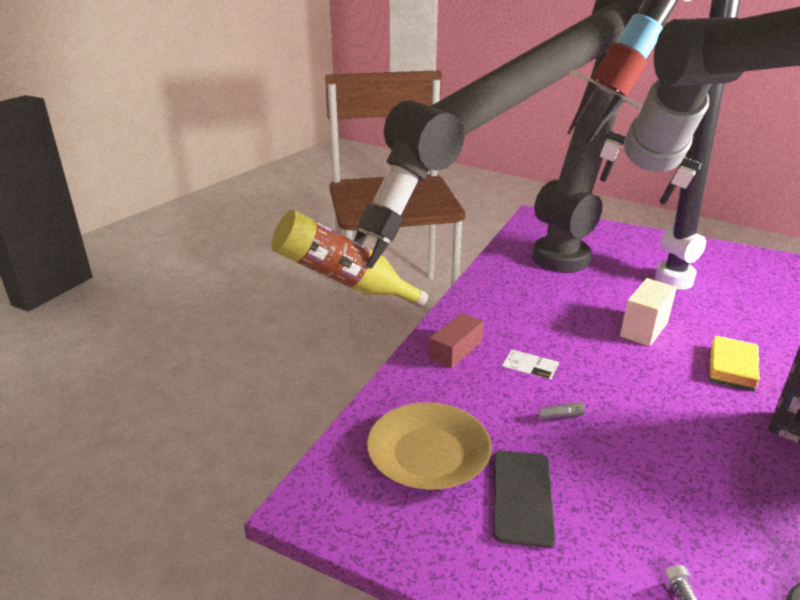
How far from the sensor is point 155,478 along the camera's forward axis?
179.9 cm

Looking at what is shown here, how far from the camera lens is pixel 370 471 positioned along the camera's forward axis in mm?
918

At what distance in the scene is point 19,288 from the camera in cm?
248.9

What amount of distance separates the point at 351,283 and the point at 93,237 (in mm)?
2456

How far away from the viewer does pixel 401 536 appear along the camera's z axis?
82.3 cm

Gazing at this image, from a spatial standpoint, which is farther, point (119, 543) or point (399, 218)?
point (119, 543)

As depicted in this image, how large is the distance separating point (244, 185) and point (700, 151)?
2.921 m

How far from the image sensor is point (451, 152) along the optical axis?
112.2cm

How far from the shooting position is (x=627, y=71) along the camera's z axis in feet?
3.292

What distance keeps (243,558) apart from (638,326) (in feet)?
3.514

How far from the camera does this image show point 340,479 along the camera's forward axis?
0.905 metres

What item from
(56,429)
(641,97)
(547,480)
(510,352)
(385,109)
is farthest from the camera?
(641,97)

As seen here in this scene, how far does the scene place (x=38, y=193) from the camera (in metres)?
2.465

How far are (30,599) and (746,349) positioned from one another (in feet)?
5.242

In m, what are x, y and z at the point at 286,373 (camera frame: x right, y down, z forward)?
(-0.384, 0.249, 2.208)

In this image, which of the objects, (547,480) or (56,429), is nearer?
(547,480)

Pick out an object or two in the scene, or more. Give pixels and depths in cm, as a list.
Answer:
- battery [561, 411]: 100.2 cm
- sponge [734, 363]: 109.3 cm

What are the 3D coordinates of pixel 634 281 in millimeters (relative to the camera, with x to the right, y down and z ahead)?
(500, -39, 1390)
